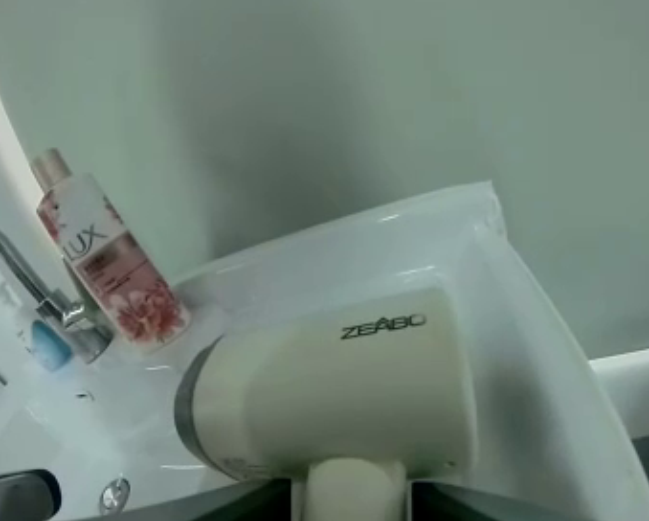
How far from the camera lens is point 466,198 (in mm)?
224

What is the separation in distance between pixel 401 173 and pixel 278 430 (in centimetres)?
32.0

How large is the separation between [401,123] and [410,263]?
16.7 centimetres

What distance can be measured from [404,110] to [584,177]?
220 mm

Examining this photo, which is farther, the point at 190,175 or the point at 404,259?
the point at 190,175

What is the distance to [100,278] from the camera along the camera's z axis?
24.0cm

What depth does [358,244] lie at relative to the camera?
0.262 m

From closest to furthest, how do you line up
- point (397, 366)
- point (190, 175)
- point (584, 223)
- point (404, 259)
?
point (397, 366) → point (404, 259) → point (584, 223) → point (190, 175)

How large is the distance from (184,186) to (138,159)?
9.1 centimetres

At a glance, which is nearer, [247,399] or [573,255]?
[247,399]

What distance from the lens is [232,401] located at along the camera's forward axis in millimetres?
82

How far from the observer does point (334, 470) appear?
0.069 meters

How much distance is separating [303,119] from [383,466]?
354 millimetres

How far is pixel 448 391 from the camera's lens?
2.56 inches

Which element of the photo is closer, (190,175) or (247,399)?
(247,399)

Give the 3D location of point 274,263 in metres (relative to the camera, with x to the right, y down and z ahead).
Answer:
(-0.048, 0.002, 0.285)

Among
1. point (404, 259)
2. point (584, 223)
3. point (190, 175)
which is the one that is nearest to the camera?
point (404, 259)

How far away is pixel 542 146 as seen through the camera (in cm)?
27.6

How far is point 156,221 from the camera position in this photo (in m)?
0.454

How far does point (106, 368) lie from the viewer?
31.4cm

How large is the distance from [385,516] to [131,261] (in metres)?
0.286

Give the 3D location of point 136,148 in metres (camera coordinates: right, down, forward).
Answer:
(-0.275, -0.178, 0.407)

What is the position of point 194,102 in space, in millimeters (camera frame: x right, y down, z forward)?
(-164, -207, 359)
